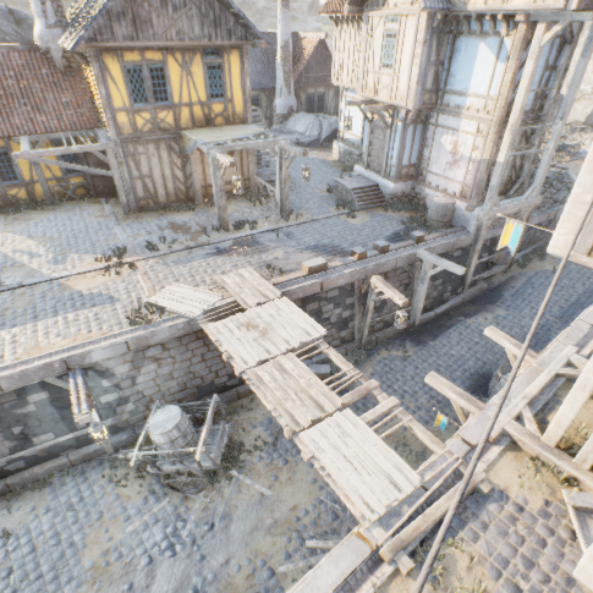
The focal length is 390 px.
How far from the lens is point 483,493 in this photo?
657 cm

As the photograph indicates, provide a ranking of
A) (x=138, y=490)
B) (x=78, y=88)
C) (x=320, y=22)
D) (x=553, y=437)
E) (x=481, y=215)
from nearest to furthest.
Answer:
(x=553, y=437) < (x=138, y=490) < (x=481, y=215) < (x=78, y=88) < (x=320, y=22)

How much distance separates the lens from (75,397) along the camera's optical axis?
879 centimetres

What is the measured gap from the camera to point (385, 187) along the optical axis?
1798 cm

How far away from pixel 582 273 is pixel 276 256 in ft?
45.0

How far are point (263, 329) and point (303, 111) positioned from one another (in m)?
24.9

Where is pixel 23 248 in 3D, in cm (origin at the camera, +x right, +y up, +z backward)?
(-990, 168, -1447)

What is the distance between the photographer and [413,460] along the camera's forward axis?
35.2 feet

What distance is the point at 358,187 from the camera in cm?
1802

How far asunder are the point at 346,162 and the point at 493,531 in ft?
68.7

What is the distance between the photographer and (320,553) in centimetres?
872

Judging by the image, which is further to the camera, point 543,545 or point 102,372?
point 102,372

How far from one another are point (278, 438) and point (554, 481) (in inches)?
270

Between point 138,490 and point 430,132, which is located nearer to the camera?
point 138,490

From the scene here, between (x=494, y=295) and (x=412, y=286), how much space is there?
14.8 feet

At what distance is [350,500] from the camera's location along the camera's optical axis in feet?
21.0

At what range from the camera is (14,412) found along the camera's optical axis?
9.58 m

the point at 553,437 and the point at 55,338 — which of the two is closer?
the point at 553,437

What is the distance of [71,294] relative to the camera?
12.0 m

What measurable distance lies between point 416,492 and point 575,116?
47366 millimetres

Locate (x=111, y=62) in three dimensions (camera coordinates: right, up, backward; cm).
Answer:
(-652, 819, -1448)

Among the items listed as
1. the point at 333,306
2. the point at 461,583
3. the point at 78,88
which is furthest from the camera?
the point at 78,88

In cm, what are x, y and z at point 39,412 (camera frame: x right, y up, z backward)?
(-656, -299, -989)
